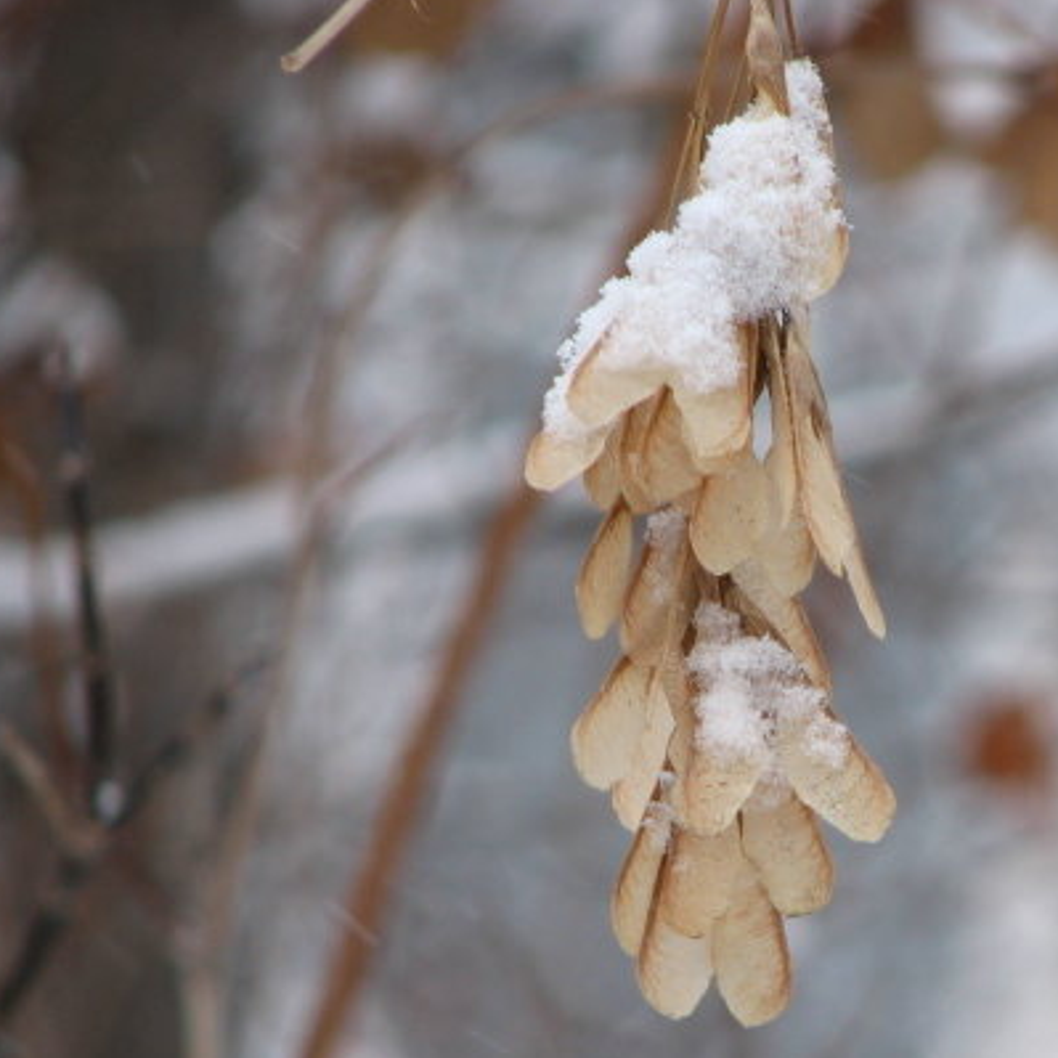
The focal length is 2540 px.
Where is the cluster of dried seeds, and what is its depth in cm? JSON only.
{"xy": [719, 558], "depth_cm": 29.3}
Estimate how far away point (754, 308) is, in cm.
29.9
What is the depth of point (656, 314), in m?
0.294
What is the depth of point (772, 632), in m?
0.305
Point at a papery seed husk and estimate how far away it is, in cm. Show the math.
Position in the image: (825, 483)
Opposite edges: (788, 330), (879, 637)
Size in pixels = sqrt((879 - 788)**2 + (637 - 330)**2) = 320 px
Physical size ~ 3.7 cm
Distance = focal length * physical size / size in pixels = 2540 * 3.7 / 320 = 29.4 cm
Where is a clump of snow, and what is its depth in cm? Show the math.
Position in the image: (719, 255)
Opposite edges: (571, 436), (825, 110)
Size in pixels = sqrt((825 - 571)**2 + (436 - 110)**2) = 413 px
Physical size ~ 4.8 cm
Distance = focal length * physical size / size in pixels = 2540 * 4.8 / 413 = 29.5 cm
